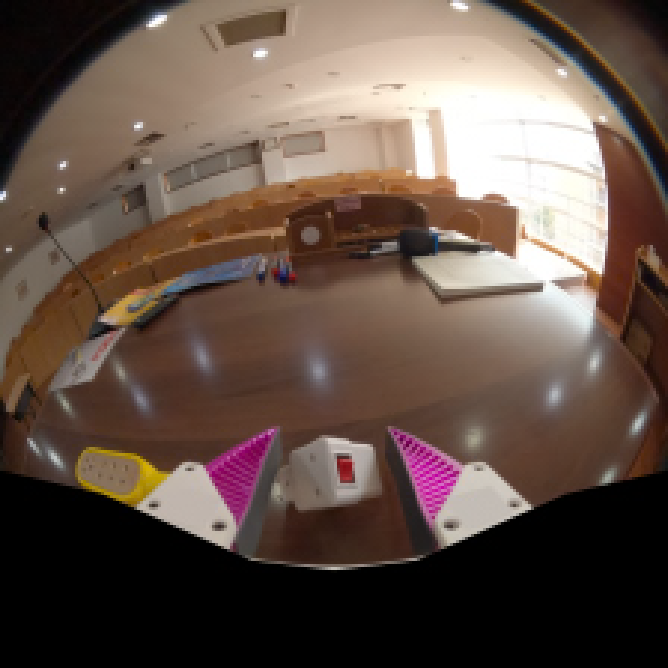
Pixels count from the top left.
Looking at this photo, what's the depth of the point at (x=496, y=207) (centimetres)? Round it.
Close to 190 cm.
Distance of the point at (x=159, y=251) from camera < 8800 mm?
Yes
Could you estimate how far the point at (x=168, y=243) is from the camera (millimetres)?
Roughly 3477 mm.
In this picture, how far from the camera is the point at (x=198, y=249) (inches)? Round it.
It's about 87 in away.
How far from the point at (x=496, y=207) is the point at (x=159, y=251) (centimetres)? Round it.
~479 cm
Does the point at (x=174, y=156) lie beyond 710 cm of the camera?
No
